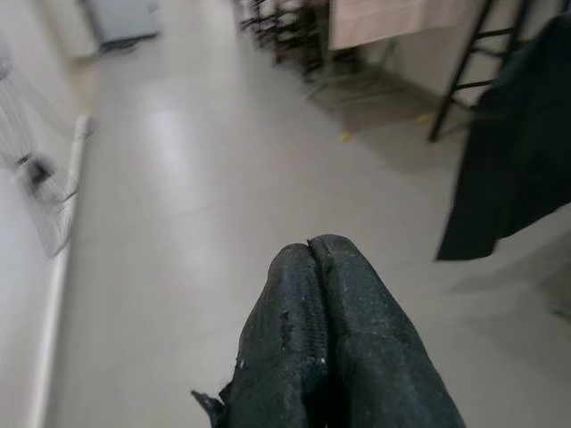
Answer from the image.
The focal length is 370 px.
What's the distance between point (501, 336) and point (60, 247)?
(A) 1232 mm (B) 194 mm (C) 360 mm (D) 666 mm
A
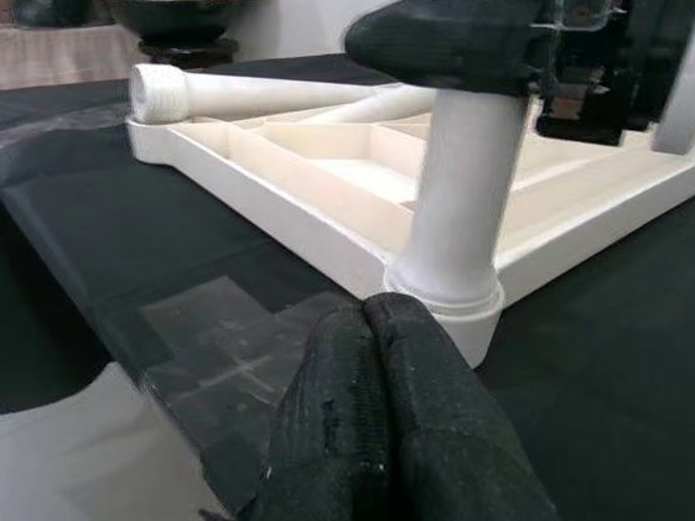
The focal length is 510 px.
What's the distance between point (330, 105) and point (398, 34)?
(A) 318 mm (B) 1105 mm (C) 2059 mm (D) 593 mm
A
